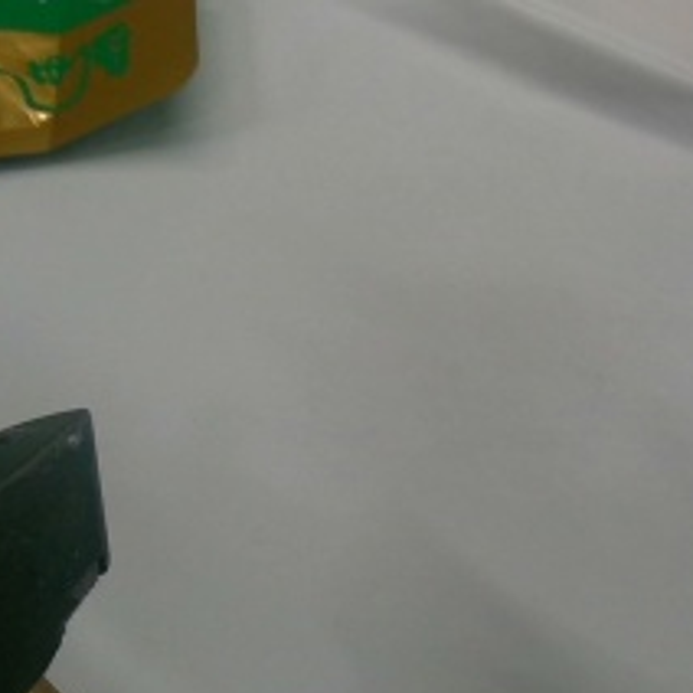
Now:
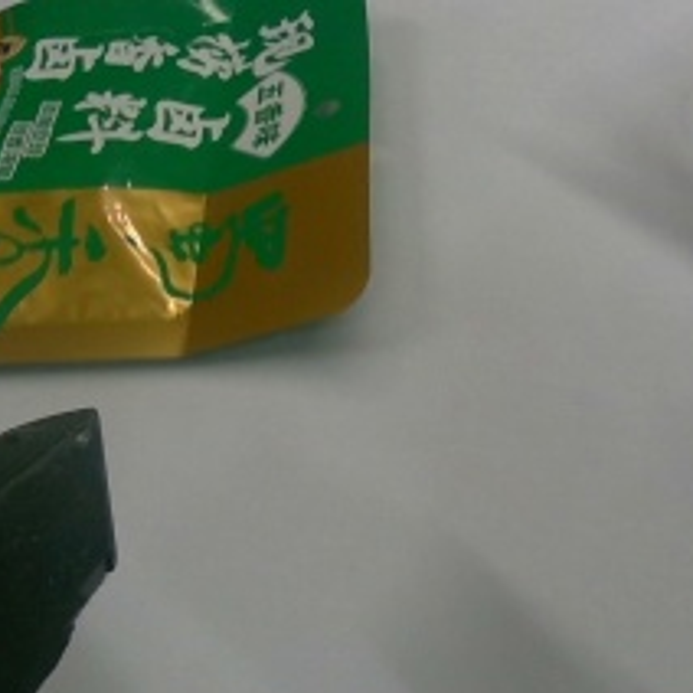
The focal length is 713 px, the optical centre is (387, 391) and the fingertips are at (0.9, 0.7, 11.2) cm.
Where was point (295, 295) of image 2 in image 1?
[139, 89]
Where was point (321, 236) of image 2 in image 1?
[159, 45]
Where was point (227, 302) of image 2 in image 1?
[83, 107]
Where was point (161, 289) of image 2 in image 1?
[25, 105]
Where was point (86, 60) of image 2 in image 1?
out of view
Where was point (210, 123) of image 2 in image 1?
out of view
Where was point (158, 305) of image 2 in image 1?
[23, 118]
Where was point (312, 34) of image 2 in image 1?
out of view
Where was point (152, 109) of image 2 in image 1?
out of view
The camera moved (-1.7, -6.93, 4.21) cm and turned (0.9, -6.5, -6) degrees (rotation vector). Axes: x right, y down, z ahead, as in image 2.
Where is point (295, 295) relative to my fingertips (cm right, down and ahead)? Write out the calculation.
Same point in image 1: (139, 89)
Lens distortion: small
Corrected for the turn = (139, 89) rotated by (-0.9, 6.5, 6) degrees = (258, 92)
Shift in y = 92 - 295 = -203 px
Pixels from centre = 92 - 391 = -299 px
Depth = (focal length * move down - pixels from centre * move ahead) / shift = (713 * (-6.93) - (-299) * 4.21) / (-203) = (-4941.09 - (-1258.79)) / (-203) = -3682.3 / (-203) = 18.1 cm
Right of the camera = (x - centre x) * depth / focal length = (295 - 387) * 18.1 / 713 = -2.3 cm
Down from the camera = (y - centre y) * depth / focal length = (295 - 391) * 18.1 / 713 = -2.4 cm
From the fingertips = (right, down, depth) - fingertips = (-2.3, -2.4, 18.1) - (0.9, 0.7, 11.2) = (-3.2, -3.1, 6.9) cm
Between the fingers? no
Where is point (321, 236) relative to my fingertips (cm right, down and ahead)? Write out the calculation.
Same point in image 1: (159, 45)
Lens distortion: small
Corrected for the turn = (159, 45) rotated by (-0.9, 6.5, 6) degrees = (282, 51)
Shift in y = 51 - 236 = -185 px
Pixels from centre = 51 - 391 = -340 px
Depth = (focal length * move down - pixels from centre * move ahead) / shift = (713 * (-6.93) - (-340) * 4.21) / (-185) = (-4941.09 - (-1431.4)) / (-185) = -3509.69 / (-185) = 19.0 cm
Right of the camera = (x - centre x) * depth / focal length = (321 - 387) * 19.0 / 713 = -1.8 cm
Down from the camera = (y - centre y) * depth / focal length = (236 - 391) * 19.0 / 713 = -4.1 cm
From the fingertips = (right, down, depth) - fingertips = (-1.8, -4.1, 19.0) - (0.9, 0.7, 11.2) = (-2.7, -4.8, 7.8) cm
Between the fingers? no
